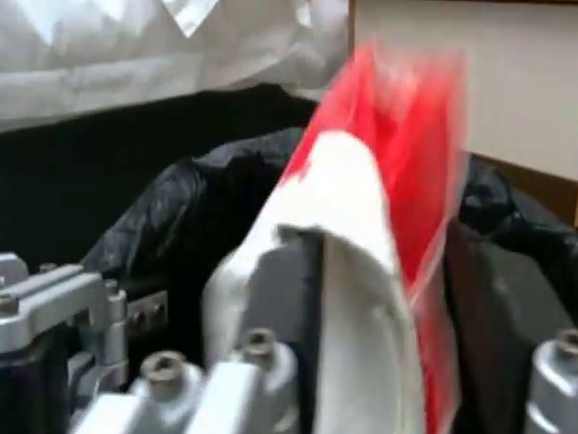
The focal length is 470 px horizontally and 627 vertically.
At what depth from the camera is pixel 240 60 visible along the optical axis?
676mm

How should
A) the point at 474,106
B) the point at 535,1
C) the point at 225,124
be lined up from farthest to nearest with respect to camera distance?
the point at 225,124 → the point at 474,106 → the point at 535,1

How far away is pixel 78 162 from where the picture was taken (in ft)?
2.039

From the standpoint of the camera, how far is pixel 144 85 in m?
0.613

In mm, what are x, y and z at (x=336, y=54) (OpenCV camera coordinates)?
(87, -216, 838)

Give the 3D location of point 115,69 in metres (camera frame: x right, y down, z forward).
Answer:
(-0.201, -0.129, 0.588)

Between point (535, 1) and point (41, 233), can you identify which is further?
point (41, 233)

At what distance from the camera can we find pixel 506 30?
0.554 m

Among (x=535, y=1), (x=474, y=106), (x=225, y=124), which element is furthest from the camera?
(x=225, y=124)

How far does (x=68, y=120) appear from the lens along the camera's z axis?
1.966ft

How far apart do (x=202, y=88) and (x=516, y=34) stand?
407 mm

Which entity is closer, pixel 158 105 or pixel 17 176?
pixel 17 176

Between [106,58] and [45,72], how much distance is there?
0.065 metres

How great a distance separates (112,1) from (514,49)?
476 mm

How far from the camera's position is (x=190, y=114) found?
0.708 meters

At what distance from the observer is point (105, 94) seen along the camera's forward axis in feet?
1.926

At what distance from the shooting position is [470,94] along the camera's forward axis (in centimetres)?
60.7

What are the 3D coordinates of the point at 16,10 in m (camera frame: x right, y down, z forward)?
(-0.276, -0.157, 0.527)

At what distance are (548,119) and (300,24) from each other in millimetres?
352

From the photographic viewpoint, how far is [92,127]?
622 millimetres

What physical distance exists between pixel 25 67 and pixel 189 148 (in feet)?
0.761

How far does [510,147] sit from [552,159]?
0.054 m
